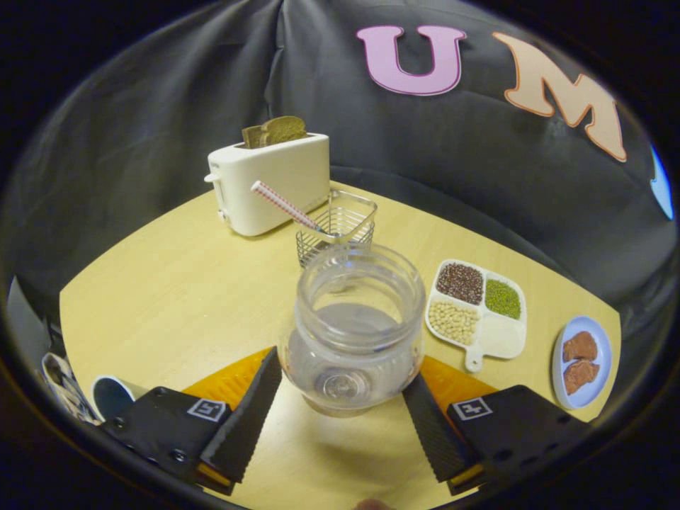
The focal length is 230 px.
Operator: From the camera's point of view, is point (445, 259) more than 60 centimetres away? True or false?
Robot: False.
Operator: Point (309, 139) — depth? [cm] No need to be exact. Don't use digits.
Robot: Thirty-five centimetres.
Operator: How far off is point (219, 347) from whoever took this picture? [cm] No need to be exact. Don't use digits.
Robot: Twenty-three centimetres.
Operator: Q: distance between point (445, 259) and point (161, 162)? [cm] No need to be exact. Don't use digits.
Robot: Eighty-five centimetres.
